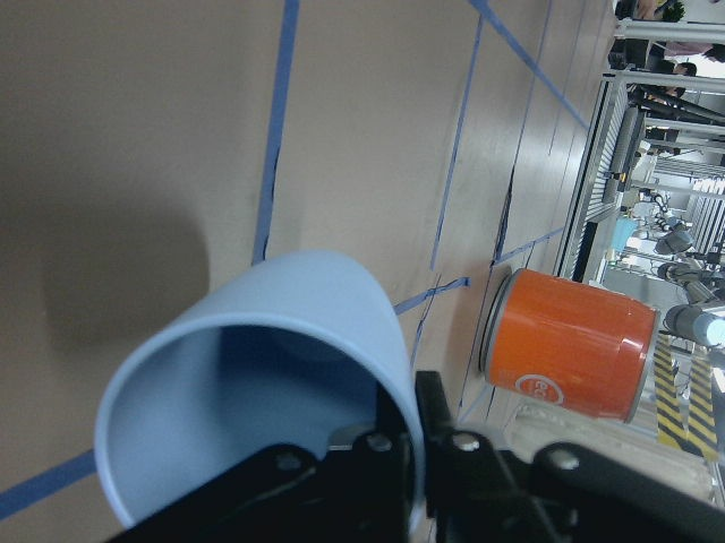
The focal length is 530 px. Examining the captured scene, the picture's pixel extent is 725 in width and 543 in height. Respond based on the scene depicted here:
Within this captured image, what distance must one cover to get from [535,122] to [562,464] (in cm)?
64.8

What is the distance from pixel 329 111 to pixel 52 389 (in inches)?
6.71

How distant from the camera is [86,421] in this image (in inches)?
7.10

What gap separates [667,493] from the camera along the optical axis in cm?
9.4

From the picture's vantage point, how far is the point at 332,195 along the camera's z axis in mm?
286

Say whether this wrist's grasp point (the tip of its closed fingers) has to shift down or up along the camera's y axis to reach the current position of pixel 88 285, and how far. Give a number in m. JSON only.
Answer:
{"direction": "up", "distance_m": 0.034}

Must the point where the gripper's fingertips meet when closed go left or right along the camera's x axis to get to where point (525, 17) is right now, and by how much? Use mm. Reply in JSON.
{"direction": "right", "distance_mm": 141}

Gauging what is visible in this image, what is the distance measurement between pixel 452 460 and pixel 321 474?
2.6 cm

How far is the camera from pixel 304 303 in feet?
0.426

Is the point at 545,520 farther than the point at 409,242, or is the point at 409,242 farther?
the point at 409,242

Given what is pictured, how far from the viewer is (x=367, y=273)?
19.4 cm

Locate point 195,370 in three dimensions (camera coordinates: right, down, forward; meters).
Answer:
(-0.057, 0.033, 0.171)

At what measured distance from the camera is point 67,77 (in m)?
0.145

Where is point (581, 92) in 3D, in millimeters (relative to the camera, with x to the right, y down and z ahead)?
(382, -324, 962)

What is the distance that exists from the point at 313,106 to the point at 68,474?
18.0 cm

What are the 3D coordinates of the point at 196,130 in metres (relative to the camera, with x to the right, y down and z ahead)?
(-0.063, -0.050, 0.191)

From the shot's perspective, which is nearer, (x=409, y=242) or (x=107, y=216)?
(x=107, y=216)

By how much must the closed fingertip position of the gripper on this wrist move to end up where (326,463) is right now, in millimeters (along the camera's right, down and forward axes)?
(-20, 0, -54)

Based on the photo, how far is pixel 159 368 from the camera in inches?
5.90

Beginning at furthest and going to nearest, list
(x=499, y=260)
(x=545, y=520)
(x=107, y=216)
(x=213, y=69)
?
(x=499, y=260)
(x=213, y=69)
(x=107, y=216)
(x=545, y=520)

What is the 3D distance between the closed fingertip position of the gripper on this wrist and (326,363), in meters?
0.065

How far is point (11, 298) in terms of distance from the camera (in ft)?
0.483

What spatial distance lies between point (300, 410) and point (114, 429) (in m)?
0.077

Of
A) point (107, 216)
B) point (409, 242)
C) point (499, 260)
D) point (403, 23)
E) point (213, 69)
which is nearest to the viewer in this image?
point (107, 216)

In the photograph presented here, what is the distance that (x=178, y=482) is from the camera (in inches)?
5.87

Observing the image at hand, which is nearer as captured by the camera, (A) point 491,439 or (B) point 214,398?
(A) point 491,439

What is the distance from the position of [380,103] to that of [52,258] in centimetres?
20.4
